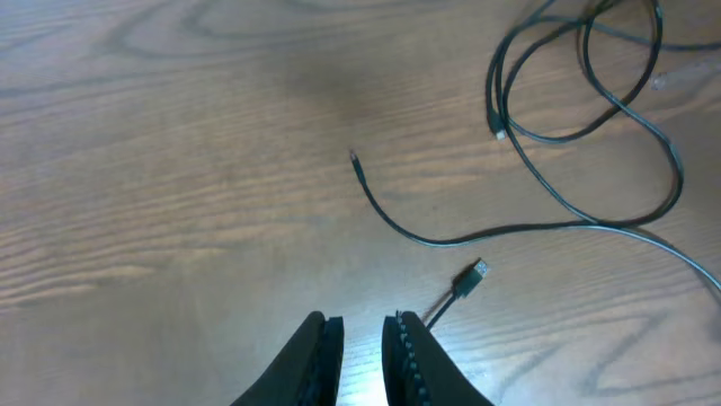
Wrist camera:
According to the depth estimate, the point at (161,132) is 38.7 cm from the camera.
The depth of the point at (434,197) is 37.5 cm.
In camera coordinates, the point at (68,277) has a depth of 36.9 cm.
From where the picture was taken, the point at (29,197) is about 37.9 cm away.
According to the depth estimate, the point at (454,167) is 37.8 cm from the camera.
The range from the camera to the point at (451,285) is 36.4 cm.
